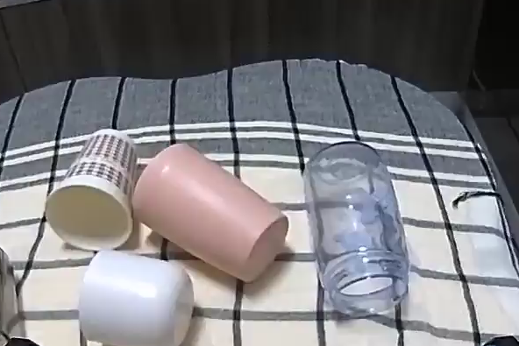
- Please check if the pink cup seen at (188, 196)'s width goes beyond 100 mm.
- No.
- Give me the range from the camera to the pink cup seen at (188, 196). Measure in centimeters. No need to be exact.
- 40 cm.
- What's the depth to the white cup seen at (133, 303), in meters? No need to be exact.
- 0.34 m.
